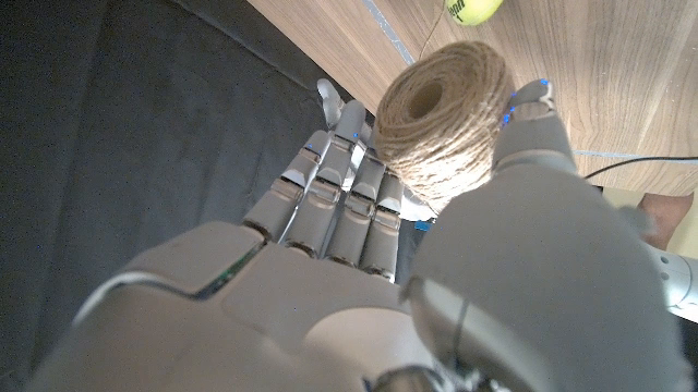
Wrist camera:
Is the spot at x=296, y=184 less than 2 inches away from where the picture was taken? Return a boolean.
False
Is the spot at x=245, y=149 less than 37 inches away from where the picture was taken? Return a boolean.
True
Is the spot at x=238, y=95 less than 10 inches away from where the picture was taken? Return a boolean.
False
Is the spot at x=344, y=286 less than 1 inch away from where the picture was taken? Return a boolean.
False
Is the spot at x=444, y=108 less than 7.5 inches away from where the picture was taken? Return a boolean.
True
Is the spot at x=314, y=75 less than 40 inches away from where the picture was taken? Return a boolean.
True
